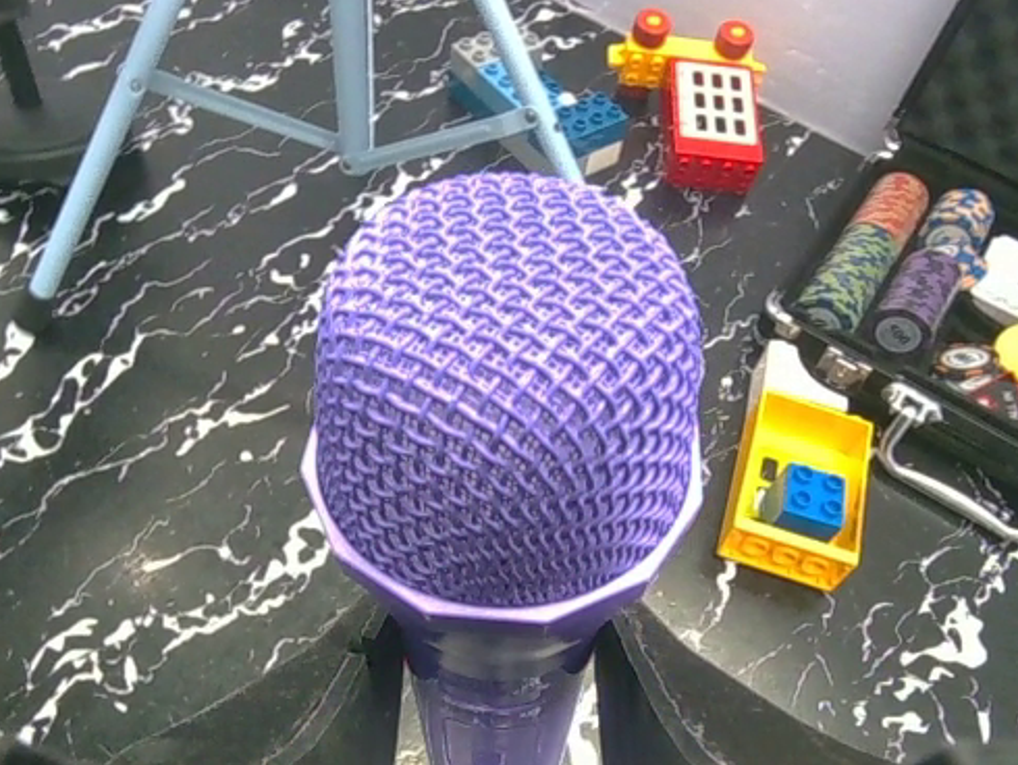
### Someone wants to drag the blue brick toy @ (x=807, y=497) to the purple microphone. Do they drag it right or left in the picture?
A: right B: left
B

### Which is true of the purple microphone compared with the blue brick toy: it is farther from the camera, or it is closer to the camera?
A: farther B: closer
B

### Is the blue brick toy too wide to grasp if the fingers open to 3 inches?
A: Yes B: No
B

